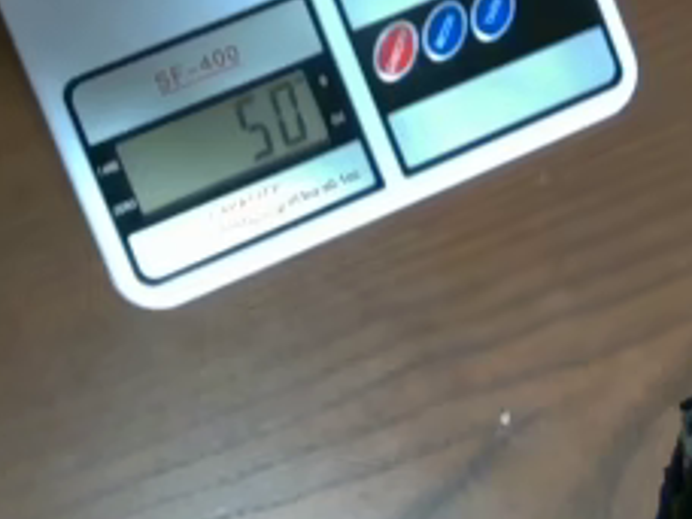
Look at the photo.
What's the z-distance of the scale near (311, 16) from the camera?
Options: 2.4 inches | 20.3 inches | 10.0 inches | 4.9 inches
10.0 inches
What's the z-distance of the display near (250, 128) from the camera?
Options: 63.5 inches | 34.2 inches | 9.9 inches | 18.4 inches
9.9 inches
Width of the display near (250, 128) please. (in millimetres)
18 millimetres.
